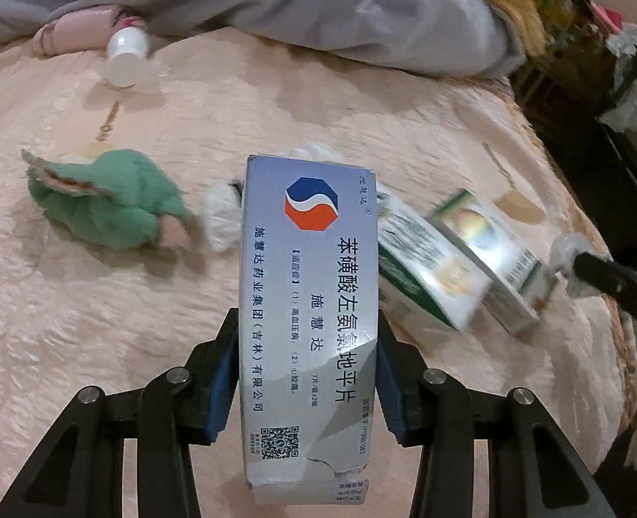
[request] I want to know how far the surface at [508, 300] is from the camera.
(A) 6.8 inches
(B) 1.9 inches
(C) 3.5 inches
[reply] A
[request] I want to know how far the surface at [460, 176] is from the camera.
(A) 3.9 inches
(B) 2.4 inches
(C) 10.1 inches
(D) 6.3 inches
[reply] C
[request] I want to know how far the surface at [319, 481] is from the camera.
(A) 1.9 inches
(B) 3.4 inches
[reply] B
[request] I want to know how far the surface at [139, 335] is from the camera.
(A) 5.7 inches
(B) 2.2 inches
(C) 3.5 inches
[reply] A
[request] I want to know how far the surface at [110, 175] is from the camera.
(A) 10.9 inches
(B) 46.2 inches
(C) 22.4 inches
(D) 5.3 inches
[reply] D
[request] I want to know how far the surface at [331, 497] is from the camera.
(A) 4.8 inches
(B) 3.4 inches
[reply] B
